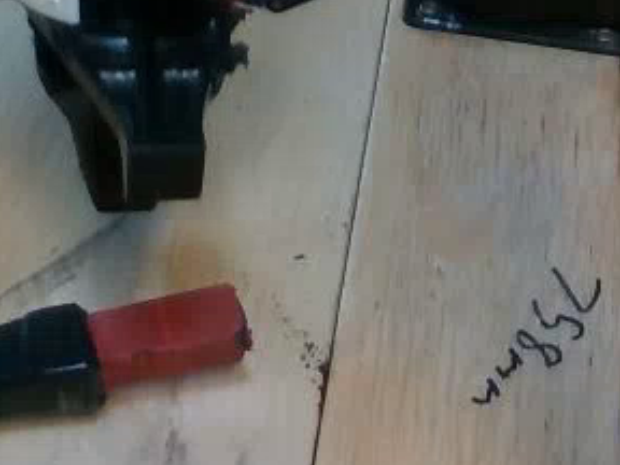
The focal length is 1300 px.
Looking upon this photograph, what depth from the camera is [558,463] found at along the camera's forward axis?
0.402m

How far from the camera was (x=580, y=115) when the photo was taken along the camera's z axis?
0.505 meters

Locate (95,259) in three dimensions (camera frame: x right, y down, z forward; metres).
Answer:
(-0.073, 0.009, 0.442)

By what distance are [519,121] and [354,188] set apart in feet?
0.240

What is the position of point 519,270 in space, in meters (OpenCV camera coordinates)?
(0.072, 0.013, 0.452)

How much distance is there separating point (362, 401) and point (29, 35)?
0.679 feet

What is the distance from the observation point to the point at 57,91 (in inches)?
15.03

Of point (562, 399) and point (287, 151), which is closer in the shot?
point (562, 399)

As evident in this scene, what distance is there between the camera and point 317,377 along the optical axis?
0.417 meters

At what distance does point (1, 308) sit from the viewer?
0.426 m

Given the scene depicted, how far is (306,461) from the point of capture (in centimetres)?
39.6

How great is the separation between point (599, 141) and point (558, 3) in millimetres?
59

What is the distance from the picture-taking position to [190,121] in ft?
1.119

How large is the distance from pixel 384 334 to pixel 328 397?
0.032 meters

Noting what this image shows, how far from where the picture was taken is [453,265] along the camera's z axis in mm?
452

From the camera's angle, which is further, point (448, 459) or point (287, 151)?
point (287, 151)

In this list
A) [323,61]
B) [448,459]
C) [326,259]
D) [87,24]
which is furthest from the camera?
[323,61]

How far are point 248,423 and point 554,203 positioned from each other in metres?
0.146

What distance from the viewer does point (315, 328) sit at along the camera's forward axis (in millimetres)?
430

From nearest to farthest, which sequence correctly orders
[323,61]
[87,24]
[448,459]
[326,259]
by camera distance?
[87,24] → [448,459] → [326,259] → [323,61]

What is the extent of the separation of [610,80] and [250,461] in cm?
22.3

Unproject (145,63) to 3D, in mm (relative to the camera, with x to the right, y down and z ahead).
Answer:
(-43, -44, 348)
